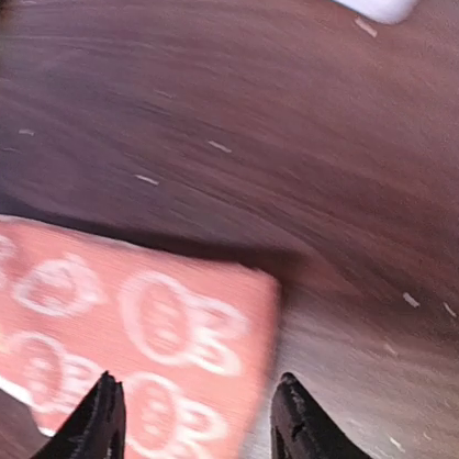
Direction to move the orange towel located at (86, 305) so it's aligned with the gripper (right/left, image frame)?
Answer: right
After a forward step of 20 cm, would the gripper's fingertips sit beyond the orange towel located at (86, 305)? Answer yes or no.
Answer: yes
